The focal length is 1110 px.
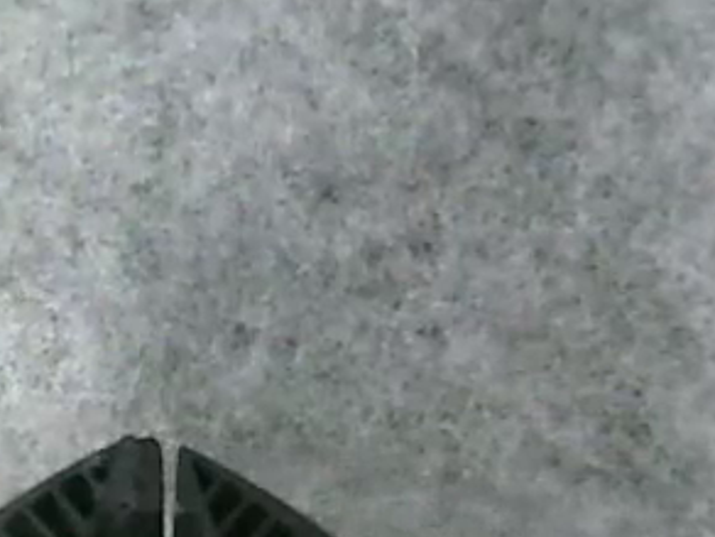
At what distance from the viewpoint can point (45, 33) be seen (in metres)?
0.134

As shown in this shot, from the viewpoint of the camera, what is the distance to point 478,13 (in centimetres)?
12.8

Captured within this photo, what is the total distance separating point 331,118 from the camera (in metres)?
0.129

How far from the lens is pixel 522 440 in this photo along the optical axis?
0.412 feet

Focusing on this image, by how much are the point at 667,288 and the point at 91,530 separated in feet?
0.215

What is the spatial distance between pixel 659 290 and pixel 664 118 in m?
0.018

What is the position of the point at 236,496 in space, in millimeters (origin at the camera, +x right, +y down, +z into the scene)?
(-13, 24, 116)

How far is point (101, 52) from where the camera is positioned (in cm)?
13.3

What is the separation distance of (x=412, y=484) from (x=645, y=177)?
0.042m

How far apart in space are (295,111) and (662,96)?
0.130ft

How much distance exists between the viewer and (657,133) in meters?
0.125

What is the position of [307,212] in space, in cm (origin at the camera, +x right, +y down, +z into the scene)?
(-0.6, -0.7, 12.9)

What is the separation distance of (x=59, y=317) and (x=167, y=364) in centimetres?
1.5

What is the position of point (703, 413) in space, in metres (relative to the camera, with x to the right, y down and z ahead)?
(0.036, 0.015, 0.123)

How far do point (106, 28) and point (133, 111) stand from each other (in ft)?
0.036

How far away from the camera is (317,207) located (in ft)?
0.424

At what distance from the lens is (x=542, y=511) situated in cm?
12.5

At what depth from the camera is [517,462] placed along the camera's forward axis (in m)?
0.126
